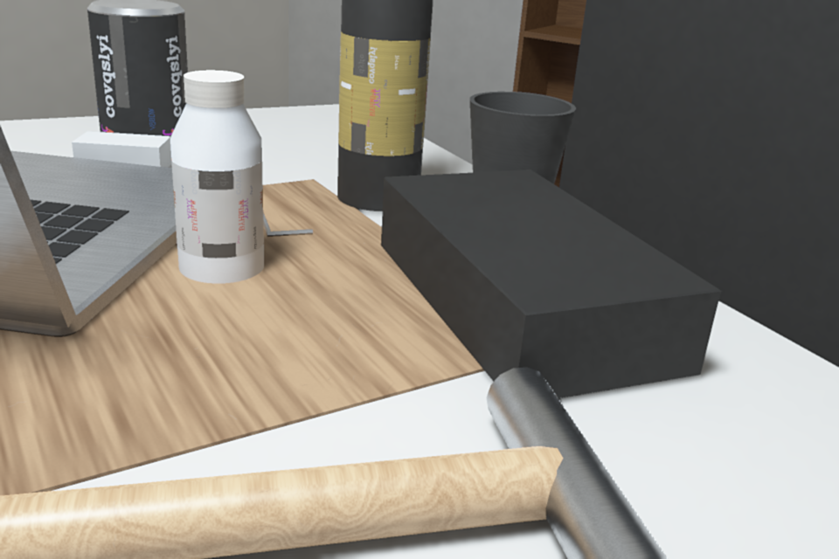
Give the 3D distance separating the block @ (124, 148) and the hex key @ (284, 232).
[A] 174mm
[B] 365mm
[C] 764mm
[A]
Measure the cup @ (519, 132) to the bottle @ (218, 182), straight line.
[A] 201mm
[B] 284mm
[A]
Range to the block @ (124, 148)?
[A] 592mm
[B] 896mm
[A]
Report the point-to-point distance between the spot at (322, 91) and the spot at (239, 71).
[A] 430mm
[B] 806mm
[A]
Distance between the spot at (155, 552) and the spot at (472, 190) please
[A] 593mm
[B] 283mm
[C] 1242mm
[B]
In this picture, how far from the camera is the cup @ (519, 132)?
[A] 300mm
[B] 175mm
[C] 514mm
[C]
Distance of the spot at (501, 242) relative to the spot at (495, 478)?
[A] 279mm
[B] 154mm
[B]
